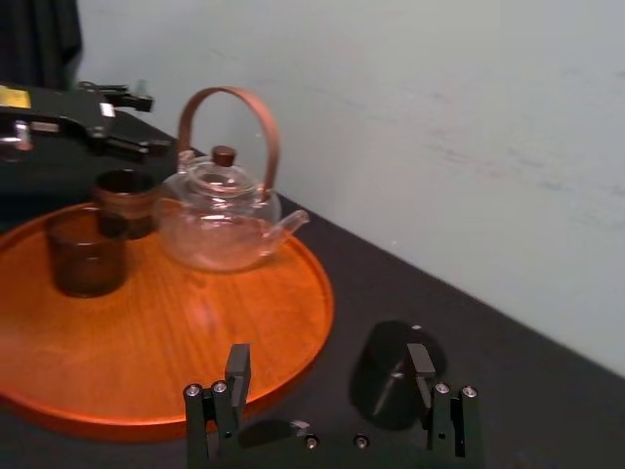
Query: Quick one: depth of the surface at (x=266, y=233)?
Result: 16.6 in.
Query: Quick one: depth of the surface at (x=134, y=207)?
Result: 16.6 in.
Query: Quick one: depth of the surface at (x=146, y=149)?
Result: 15.8 in.
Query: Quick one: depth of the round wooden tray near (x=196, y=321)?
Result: 14.0 in.
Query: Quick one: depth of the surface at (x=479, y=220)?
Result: 20.0 in.
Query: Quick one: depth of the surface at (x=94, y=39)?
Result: 35.2 in.
